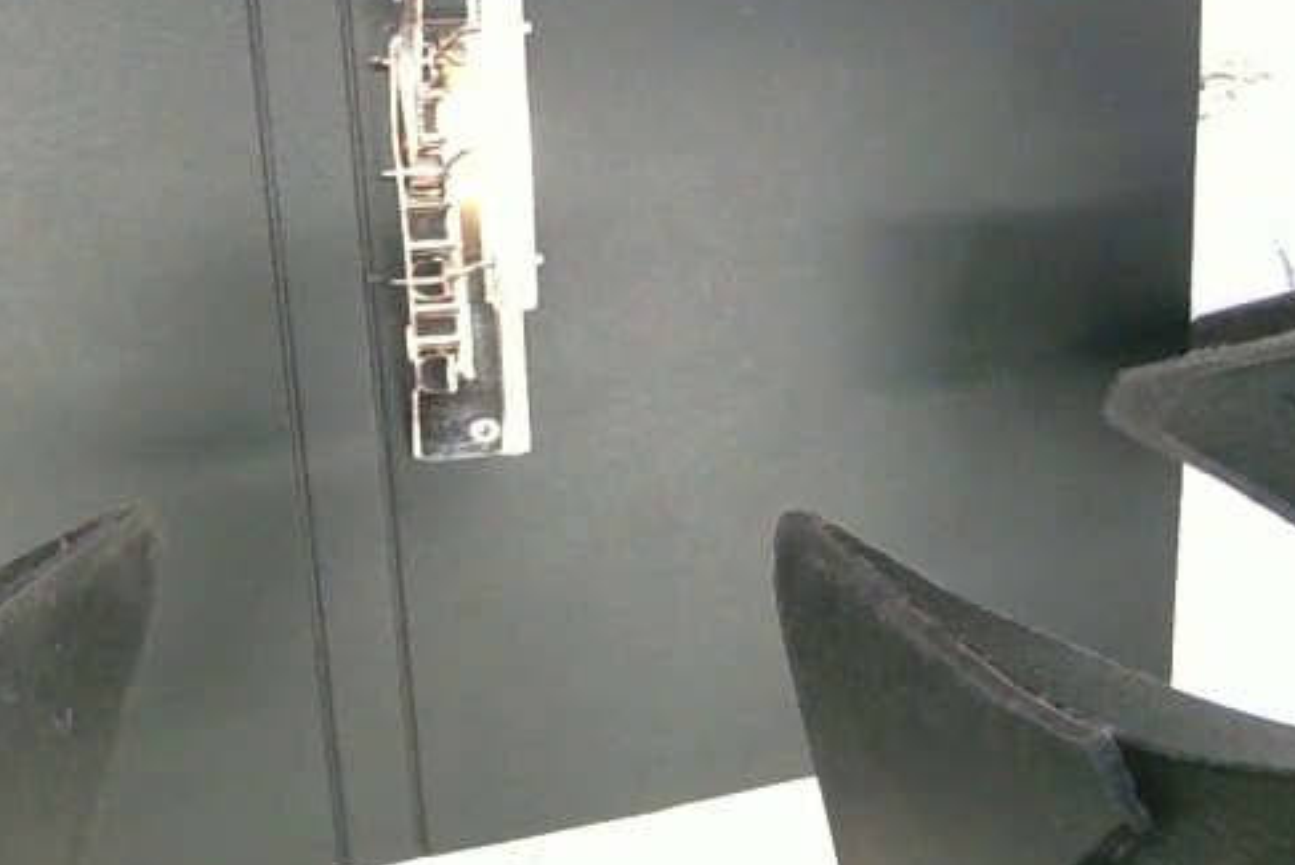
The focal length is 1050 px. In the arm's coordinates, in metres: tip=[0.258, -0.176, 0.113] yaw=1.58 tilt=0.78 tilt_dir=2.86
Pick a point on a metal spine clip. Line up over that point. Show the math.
Metal spine clip: at (458, 67)
Going straight down, the gripper lands at: (366, 426)
Offset right in the picture ≈ 0.020 m
Offset up in the picture ≈ 0.079 m
Picture right, in the arm's axes = (cos(yaw), sin(yaw)) = (cos(1.58), sin(1.58)) = (-0.009, 1.000)
Picture up, in the arm's axes = (-sin(yaw), cos(yaw)) = (-1.000, -0.009)
Move = offset right * picture right + offset up * picture up = 0.020 * (-0.009, 1.000) + 0.079 * (-1.000, -0.009) = (-0.079, 0.019) m
Goal = tip + move = (0.258, -0.176) + (-0.079, 0.019) = (0.179, -0.157) m
Distance to move = sqrt((-0.079)^2 + 0.019^2) = 0.081 m
Lined up before the move (within 0.02 m)? 0.081 >= 0.02, so no
